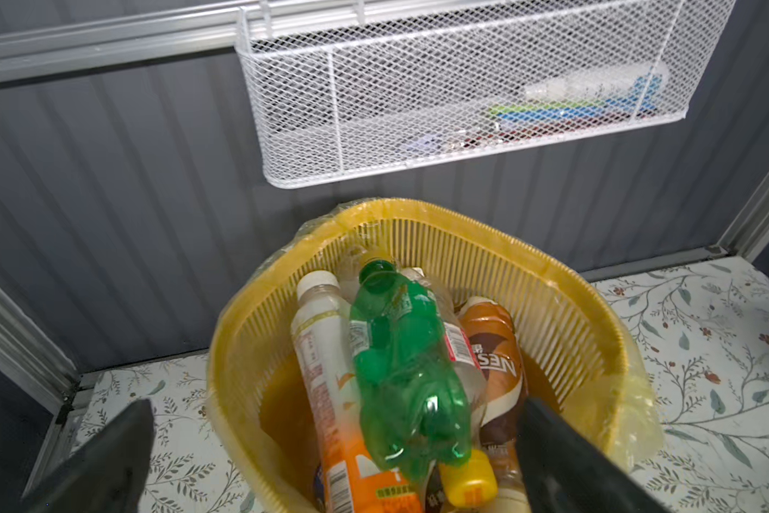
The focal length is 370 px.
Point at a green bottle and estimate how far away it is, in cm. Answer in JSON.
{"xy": [414, 394], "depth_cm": 20.3}
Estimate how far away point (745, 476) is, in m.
0.42
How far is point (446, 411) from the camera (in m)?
0.20
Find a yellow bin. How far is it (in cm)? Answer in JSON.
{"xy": [584, 367], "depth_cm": 27.1}
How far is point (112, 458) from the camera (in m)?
0.08
